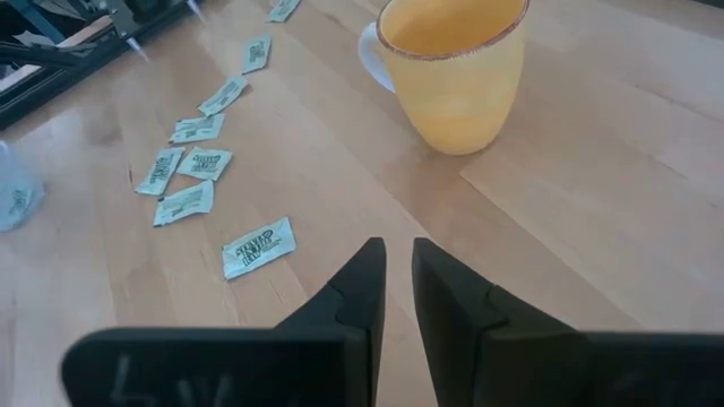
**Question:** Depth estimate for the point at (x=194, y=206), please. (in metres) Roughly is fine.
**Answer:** 0.33 metres.

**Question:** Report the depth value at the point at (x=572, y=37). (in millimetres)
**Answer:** 314 millimetres.

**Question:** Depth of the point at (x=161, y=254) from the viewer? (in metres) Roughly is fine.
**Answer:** 0.31 metres.

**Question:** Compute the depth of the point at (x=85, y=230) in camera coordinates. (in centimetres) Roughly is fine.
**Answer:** 36 centimetres.

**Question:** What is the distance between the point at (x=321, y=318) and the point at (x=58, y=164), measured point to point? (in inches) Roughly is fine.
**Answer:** 21 inches.

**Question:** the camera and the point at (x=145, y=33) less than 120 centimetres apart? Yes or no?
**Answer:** Yes.

